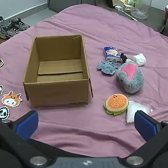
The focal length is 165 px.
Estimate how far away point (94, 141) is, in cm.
35.0
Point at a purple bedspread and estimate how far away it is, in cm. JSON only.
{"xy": [166, 67], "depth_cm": 55.8}
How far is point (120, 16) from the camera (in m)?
0.81
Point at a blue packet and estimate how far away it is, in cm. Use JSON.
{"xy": [112, 53], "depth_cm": 55.1}
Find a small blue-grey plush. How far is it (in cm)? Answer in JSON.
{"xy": [107, 67], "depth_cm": 50.7}
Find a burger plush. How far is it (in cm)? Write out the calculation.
Pixel: (116, 104)
Endpoints: (105, 110), (127, 98)
Size in the image = sqrt((127 - 105)**2 + (110 - 98)**2) = 25 px
True size ~ 6.3 cm
Distance = focal length * true size / size in the image = 165 * 6.3 / 25 = 41.6 cm
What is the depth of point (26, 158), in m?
0.06
